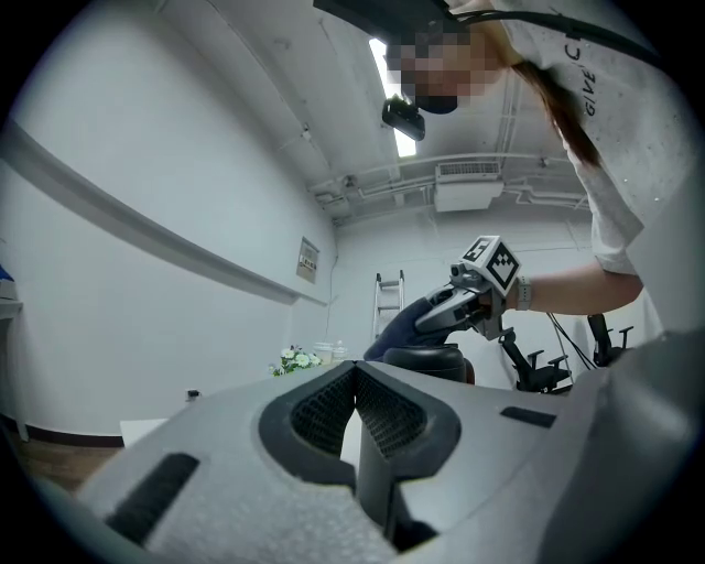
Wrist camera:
the surface at <457, 209> depth: 2.30 metres
the surface at <225, 306> distance from the surface at <457, 209>: 3.28 metres
closer: the surface at <477, 162> or the surface at <225, 306>: The surface at <225, 306>
nearer the camera, the surface at <329, 337> or the surface at <258, 176>: The surface at <258, 176>
distance from camera to the surface at <486, 208>: 2.29 metres
